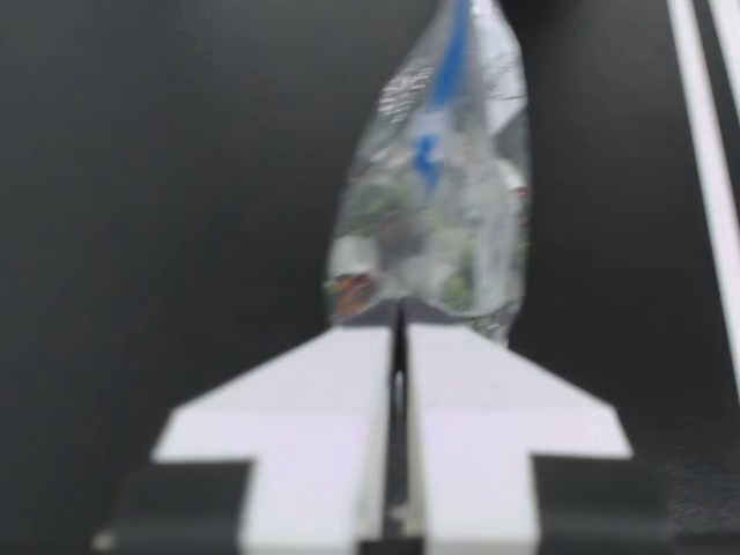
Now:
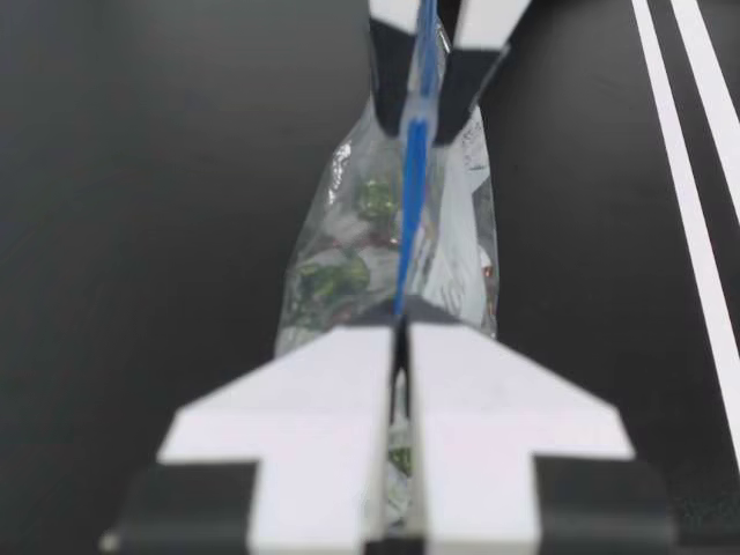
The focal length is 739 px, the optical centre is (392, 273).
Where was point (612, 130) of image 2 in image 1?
[631, 73]
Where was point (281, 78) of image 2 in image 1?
[328, 32]
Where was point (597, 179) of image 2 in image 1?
[616, 117]
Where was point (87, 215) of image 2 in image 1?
[164, 152]
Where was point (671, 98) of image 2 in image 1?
[687, 44]
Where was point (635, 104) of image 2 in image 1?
[653, 50]
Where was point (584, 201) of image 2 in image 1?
[604, 137]
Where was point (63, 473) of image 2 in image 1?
[158, 358]
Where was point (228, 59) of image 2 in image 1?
[280, 16]
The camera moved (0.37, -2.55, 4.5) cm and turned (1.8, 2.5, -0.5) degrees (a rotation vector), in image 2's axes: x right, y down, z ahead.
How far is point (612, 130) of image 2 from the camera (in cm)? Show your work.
Match in image 1: (631, 73)
Lens distortion: small
With the camera's turn undone = (631, 73) rotated by (-1.8, -2.5, 0.5) degrees = (596, 102)
Disparity in y = 102 − 130 = -28 px
Pixels from centre = 102 − 273 = -171 px
Depth = (focal length × move down − pixels from centre × move ahead) / disparity = (739 × (-2.55) − (-171) × 4.5) / (-28) = (-1884.45 − (-769.5)) / (-28) = -1114.95 / (-28) = 39.8 cm
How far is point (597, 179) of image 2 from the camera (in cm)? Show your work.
Match in image 1: (616, 117)
Lens distortion: small
With the camera's turn undone = (616, 117) rotated by (-1.8, -2.5, 0.5) degrees = (581, 145)
Disparity in y = 145 − 179 = -34 px
Pixels from centre = 145 − 273 = -128 px
Depth = (focal length × move down − pixels from centre × move ahead) / disparity = (739 × (-2.55) − (-128) × 4.5) / (-34) = (-1884.45 − (-576)) / (-34) = -1308.45 / (-34) = 38.5 cm
